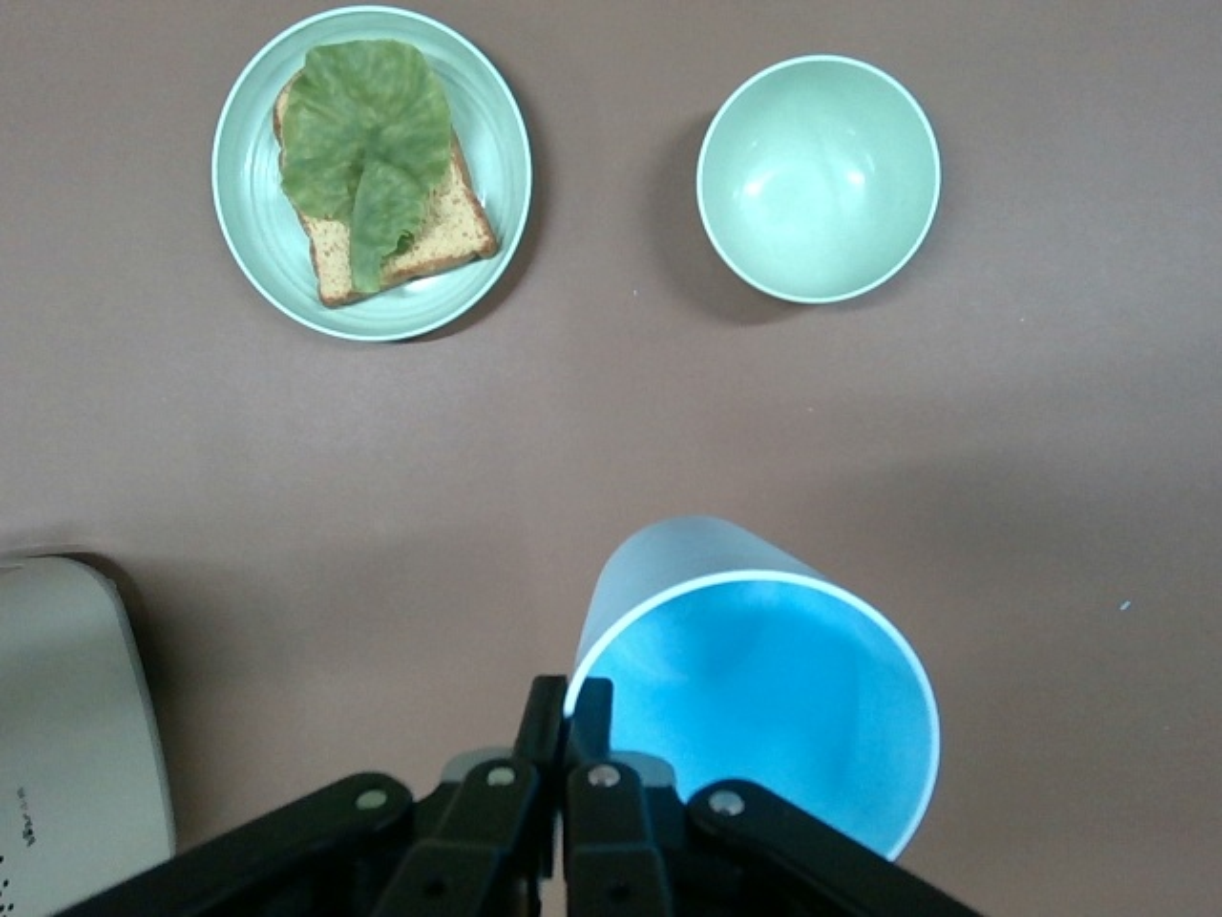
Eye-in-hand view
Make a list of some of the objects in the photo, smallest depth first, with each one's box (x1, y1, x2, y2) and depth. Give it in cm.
1. white plastic device: [0, 556, 174, 917]; 43.7 cm
2. green lettuce leaf: [281, 40, 451, 292]; 44.3 cm
3. bread slice: [273, 80, 500, 308]; 45.2 cm
4. mint green bowl: [697, 55, 941, 304]; 45.4 cm
5. mint green plate: [212, 6, 533, 340]; 46.7 cm

